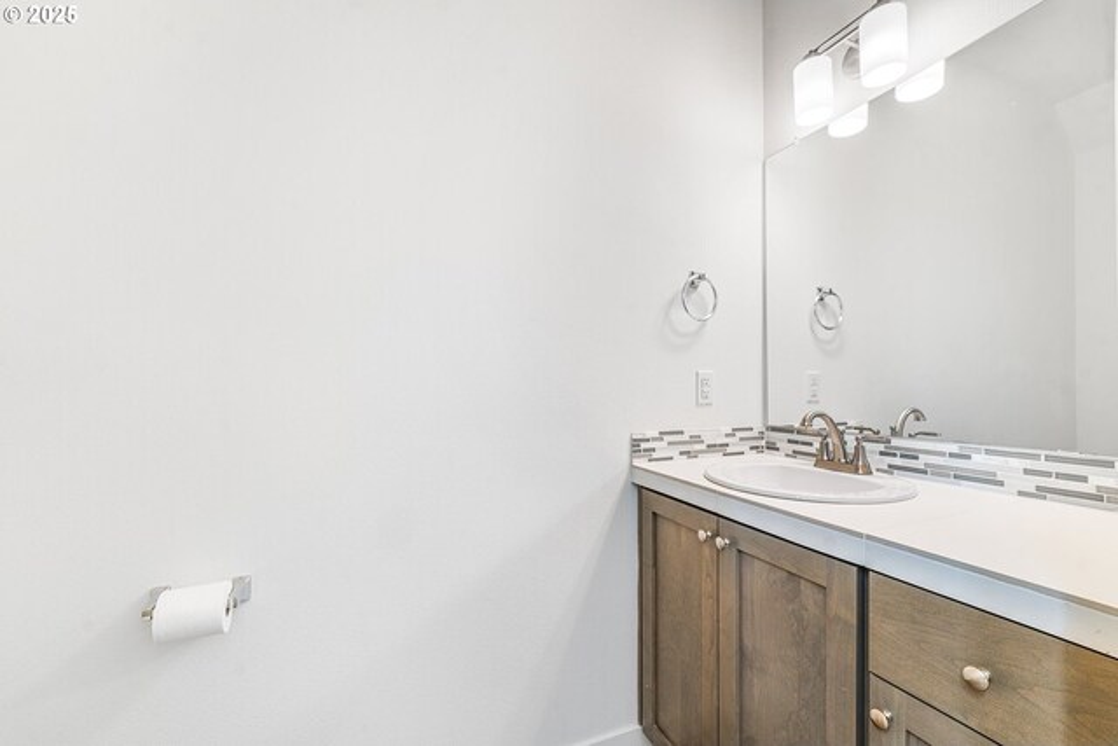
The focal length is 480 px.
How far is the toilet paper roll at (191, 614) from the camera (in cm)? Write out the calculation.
Edge pixels: (149, 621), (233, 608)
Real size ≈ 16.7 cm
Size in the image = √((233 - 149)² + (621 - 608)²) = 85 px
Depth = focal length × real size / size in the image = 480 × 16.7 / 85 = 94.3 cm
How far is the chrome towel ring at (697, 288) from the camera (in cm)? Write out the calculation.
Edge pixels: (698, 271), (698, 322)
Real size ≈ 16.8 cm
Size in the image = 322 - 271 = 51 px
Depth = focal length × real size / size in the image = 480 × 16.8 / 51 = 158.1 cm
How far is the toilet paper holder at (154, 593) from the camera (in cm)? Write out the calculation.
Edge pixels: (142, 606), (252, 591)
Real size ≈ 23.8 cm
Size in the image = √((252 - 142)² + (606 - 591)²) = 111 px
Depth = focal length × real size / size in the image = 480 × 23.8 / 111 = 102.9 cm
